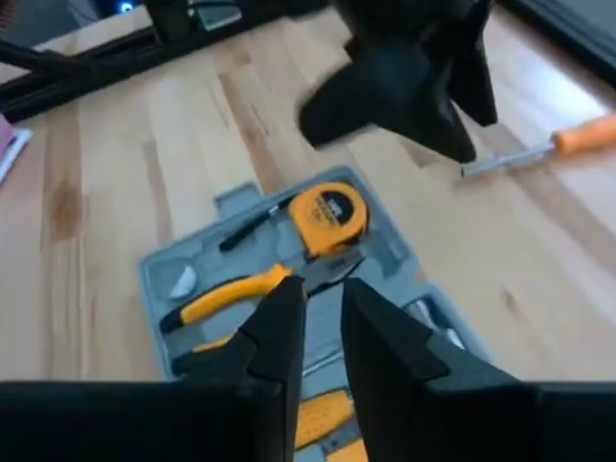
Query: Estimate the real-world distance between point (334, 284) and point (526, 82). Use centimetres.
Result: 29.1 centimetres
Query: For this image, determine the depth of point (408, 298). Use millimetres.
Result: 293 millimetres
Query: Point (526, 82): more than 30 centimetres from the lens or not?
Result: Yes
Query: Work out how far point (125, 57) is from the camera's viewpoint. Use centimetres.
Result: 54.4 centimetres
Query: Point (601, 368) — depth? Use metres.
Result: 0.271 metres
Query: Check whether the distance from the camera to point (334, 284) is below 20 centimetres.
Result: No
